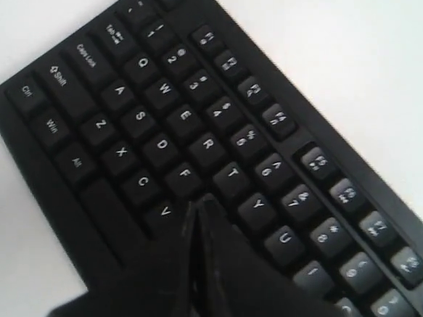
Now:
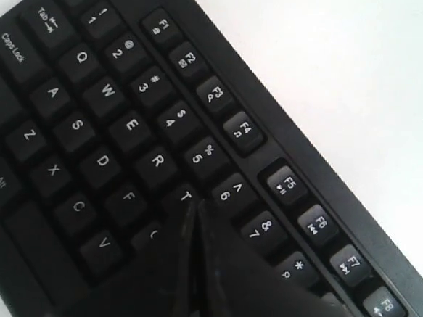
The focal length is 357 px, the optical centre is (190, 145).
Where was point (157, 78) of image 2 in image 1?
[205, 78]
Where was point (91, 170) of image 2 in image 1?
[152, 152]
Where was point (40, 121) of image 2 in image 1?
[109, 113]
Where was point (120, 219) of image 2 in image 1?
[177, 192]
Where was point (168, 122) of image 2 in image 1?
[215, 113]
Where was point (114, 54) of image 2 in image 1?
[169, 60]
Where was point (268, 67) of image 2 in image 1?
[294, 73]
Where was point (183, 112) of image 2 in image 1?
[228, 104]
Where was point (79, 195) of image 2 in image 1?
[143, 172]
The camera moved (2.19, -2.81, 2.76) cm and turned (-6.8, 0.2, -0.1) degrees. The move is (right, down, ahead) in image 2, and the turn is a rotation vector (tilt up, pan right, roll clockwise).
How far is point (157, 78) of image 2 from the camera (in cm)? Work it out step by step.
Match in image 1: (205, 78)
Lens distortion: small
With the camera's turn undone = (205, 78) rotated by (6.8, -0.2, 0.1) degrees = (204, 33)
Parallax in x = 204 − 157 = 47 px
Pixels from centre = 204 − 190 = 14 px
Depth = (focal length × move right − pixels from centre × move ahead) ÷ parallax = (357 × 2.19 − 14 × 2.76) ÷ 47 = (781.83 − 38.64) ÷ 47 = 743.19 ÷ 47 = 15.8 cm
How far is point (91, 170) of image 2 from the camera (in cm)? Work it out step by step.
Match in image 1: (152, 152)
Lens distortion: small
With the camera's turn undone = (152, 152) rotated by (6.8, -0.2, 0.1) degrees = (151, 109)
Parallax in y = 109 − 170 = -61 px
Pixels from centre = 109 − 145 = -36 px
Depth = (focal length × move down − pixels from centre × move ahead) ÷ parallax = (357 × (-2.81) − (-36) × 2.76) ÷ (-61) = (-1003.17 − (-99.36)) ÷ (-61) = -903.81 ÷ (-61) = 14.8 cm
